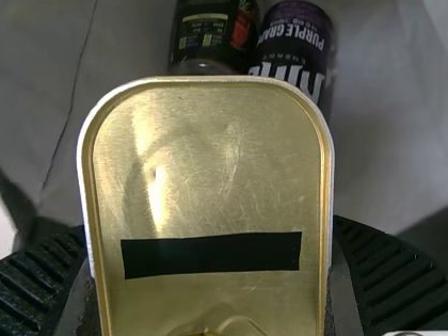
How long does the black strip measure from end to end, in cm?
~4.0cm

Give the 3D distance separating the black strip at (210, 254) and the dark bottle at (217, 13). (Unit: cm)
~25.2cm

